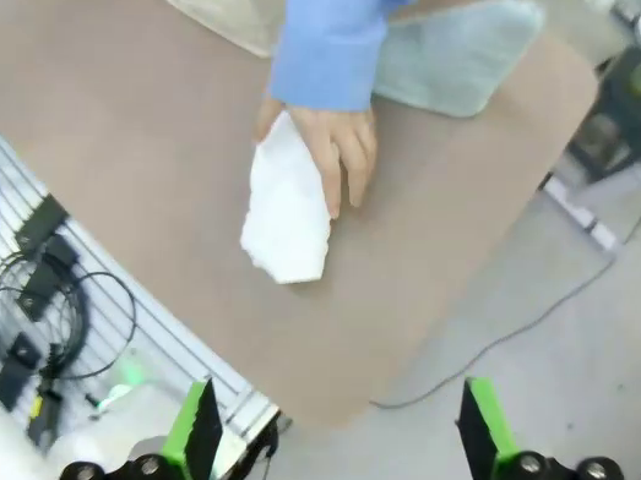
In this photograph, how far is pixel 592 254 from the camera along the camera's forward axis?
1.353 metres

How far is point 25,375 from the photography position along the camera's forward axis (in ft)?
2.081

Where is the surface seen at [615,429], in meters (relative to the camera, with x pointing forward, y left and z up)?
(1.270, -1.086, -0.677)

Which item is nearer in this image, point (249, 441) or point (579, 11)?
point (249, 441)

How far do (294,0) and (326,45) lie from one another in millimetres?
46

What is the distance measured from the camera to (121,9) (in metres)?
0.552

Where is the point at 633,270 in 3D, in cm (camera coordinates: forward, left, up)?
(133.4, -113.3, -9.1)

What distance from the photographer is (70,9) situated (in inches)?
22.16

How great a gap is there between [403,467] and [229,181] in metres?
1.207

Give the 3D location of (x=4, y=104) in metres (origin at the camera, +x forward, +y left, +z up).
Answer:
(0.556, 0.498, 0.222)

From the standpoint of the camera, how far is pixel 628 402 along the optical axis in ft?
4.195

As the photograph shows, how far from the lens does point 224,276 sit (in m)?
0.503

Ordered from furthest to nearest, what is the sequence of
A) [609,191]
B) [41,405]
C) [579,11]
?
[579,11], [609,191], [41,405]

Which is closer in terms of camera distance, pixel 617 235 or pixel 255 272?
pixel 255 272

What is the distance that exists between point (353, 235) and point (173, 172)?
0.231 m

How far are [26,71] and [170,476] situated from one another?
2.339 ft

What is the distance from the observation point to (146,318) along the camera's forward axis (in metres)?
0.649

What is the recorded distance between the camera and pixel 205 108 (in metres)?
0.525

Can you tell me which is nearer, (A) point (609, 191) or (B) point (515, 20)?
(B) point (515, 20)

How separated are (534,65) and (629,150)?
2.882ft

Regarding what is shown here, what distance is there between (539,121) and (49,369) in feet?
2.667

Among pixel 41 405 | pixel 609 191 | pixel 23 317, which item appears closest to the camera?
pixel 41 405

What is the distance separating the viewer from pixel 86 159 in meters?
0.532
